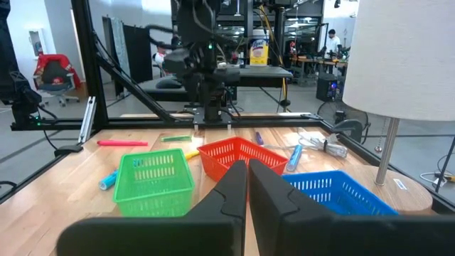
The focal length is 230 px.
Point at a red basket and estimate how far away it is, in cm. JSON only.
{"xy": [225, 151], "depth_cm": 50.9}
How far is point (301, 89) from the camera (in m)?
5.763
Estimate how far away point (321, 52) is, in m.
4.880
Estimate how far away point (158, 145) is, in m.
0.626
